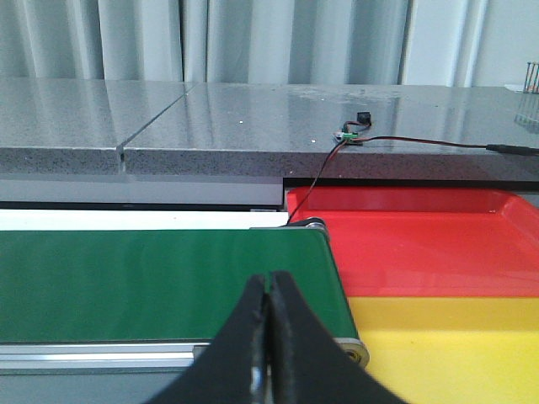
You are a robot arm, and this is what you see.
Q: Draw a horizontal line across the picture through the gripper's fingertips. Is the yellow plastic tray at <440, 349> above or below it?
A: below
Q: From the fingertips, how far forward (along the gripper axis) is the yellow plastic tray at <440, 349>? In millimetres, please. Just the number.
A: 190
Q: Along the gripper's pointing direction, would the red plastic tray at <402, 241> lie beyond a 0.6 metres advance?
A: no
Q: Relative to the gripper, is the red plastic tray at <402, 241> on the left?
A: no
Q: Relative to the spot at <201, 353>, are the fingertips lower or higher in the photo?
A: higher
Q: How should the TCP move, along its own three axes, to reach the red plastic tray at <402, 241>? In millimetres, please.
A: right by 164, then down by 170, then forward by 369
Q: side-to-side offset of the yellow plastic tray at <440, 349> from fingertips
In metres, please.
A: right by 0.143
